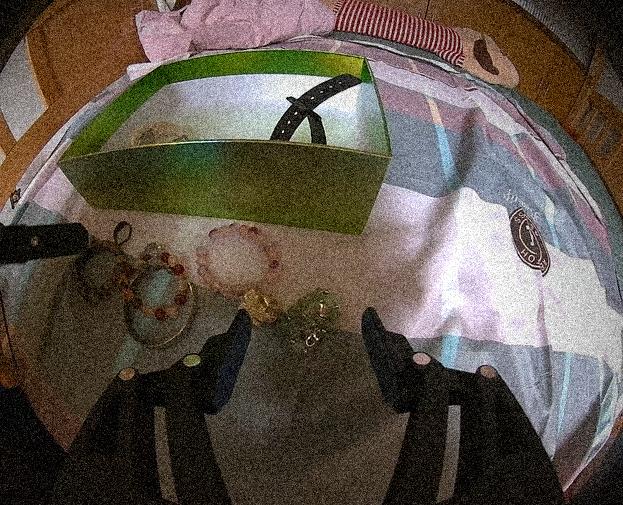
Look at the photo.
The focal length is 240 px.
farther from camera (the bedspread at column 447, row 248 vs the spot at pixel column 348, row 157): The bedspread at column 447, row 248
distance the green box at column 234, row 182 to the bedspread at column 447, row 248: 15.1 cm
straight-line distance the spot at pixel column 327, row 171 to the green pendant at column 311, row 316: 8.1 cm
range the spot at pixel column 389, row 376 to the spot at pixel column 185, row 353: 11.7 cm
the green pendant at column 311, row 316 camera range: 13.4 cm
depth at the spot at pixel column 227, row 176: 13.1 cm
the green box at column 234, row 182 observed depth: 13.4 cm
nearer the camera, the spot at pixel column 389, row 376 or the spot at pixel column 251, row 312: The spot at pixel column 389, row 376
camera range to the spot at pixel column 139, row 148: 10.9 cm
